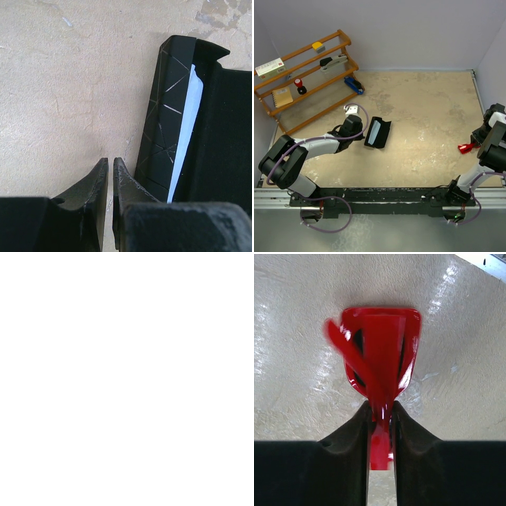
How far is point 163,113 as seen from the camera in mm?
153

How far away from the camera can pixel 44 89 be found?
15.8 cm

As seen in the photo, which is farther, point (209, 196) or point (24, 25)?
point (209, 196)

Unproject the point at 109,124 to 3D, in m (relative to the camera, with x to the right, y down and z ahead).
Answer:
(-0.014, -0.002, 0.173)

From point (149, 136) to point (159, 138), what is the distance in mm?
12

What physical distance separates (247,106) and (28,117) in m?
0.190

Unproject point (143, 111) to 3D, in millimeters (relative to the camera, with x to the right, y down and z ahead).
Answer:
(15, -13, 180)

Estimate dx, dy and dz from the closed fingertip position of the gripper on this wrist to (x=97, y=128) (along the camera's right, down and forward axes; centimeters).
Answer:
(-1.3, -2.4, 2.2)

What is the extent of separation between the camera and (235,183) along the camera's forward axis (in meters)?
0.187

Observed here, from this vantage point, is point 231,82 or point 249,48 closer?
point 231,82

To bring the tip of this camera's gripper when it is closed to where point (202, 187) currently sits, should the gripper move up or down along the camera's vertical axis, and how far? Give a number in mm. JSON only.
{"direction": "down", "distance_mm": 29}

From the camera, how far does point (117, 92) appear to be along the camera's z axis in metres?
0.174

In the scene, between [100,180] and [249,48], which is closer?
[100,180]

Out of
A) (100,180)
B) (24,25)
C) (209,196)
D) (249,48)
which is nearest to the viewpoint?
(100,180)

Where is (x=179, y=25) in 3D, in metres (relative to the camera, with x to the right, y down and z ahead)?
(0.050, -0.092, 0.189)

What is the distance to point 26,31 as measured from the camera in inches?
6.04

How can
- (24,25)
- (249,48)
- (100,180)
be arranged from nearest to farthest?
(100,180) → (24,25) → (249,48)

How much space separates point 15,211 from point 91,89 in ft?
0.472

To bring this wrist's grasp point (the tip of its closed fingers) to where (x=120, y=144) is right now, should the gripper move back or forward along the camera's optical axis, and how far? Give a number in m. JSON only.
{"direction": "forward", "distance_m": 0.028}

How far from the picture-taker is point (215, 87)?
0.189 meters

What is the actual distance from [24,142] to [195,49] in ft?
0.509

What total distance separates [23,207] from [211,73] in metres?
0.193

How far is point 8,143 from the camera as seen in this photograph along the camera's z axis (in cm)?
15.1

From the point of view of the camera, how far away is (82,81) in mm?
166

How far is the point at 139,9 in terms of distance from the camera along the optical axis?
17.8 centimetres

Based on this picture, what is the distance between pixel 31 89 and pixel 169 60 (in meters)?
0.108

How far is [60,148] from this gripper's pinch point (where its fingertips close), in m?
0.044
